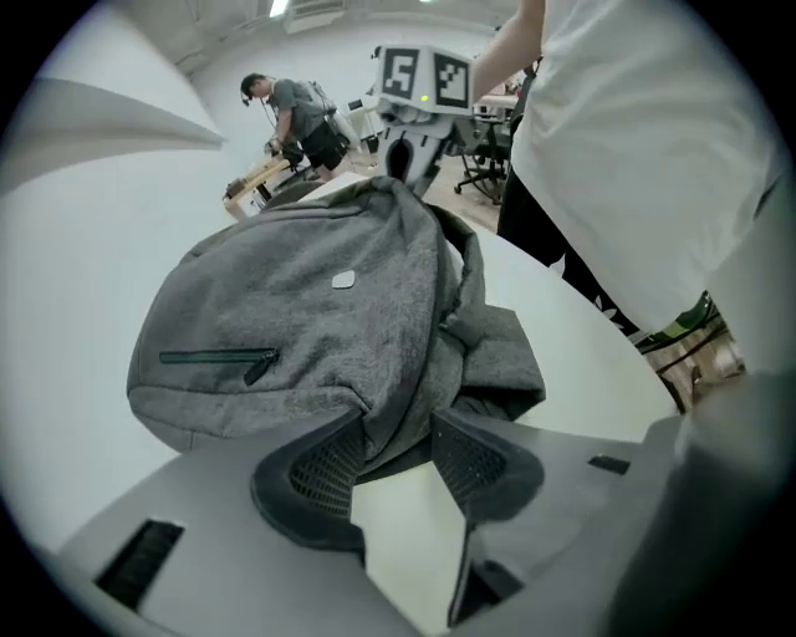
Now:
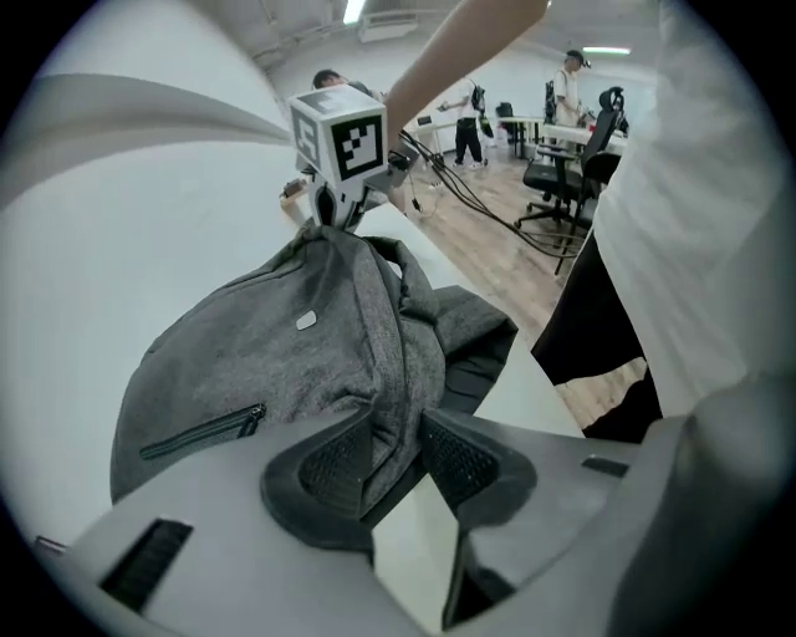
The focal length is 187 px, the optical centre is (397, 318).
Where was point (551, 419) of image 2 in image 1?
[501, 250]
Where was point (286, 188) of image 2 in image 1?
[228, 189]
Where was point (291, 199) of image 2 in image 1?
[234, 200]
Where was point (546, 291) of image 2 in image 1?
hidden
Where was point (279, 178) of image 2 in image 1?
[217, 181]
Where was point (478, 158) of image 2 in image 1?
hidden
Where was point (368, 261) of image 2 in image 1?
moved
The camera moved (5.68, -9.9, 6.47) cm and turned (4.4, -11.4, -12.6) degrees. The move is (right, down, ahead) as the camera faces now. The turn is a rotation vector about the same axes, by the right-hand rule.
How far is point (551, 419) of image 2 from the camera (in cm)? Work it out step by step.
In image 1: (501, 250)
Lens distortion: too large to triangulate
Estimated depth ≈ 9.6 cm
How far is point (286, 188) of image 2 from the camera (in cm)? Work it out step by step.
In image 1: (228, 189)
Lens distortion: too large to triangulate
Estimated depth ≈ 126.4 cm
